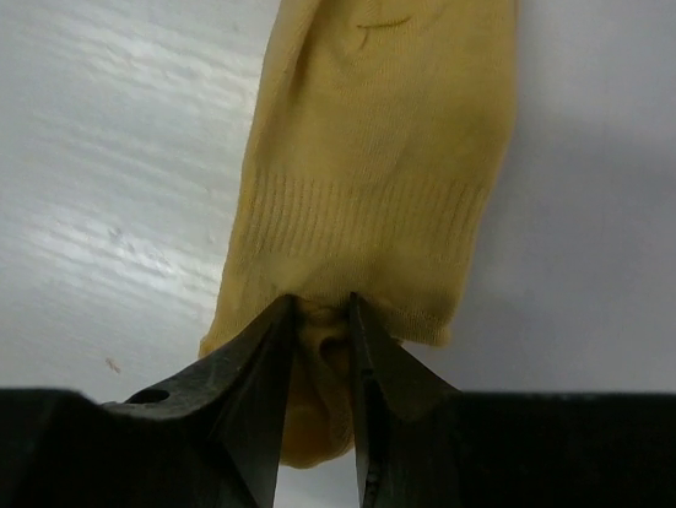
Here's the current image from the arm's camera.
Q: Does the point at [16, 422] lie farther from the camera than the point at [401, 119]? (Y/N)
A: N
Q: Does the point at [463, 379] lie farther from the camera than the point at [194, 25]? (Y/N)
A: Y
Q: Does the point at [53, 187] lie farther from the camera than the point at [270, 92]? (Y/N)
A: Y
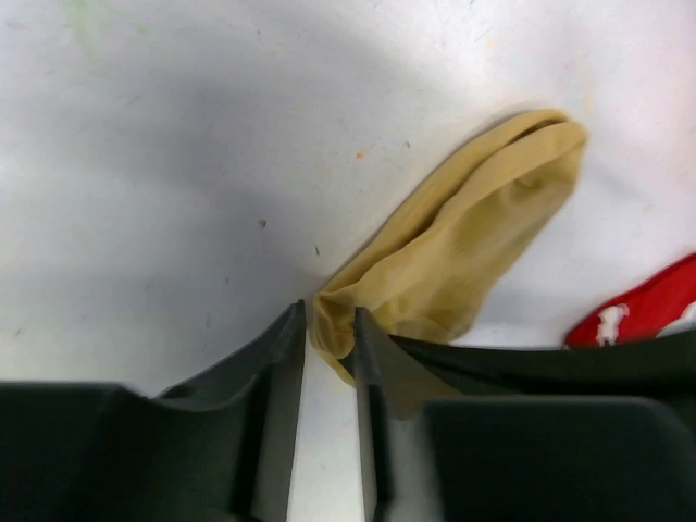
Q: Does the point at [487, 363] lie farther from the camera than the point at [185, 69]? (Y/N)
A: Y
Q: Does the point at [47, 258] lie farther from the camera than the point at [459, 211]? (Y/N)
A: N
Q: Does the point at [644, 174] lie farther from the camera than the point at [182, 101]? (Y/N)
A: Y
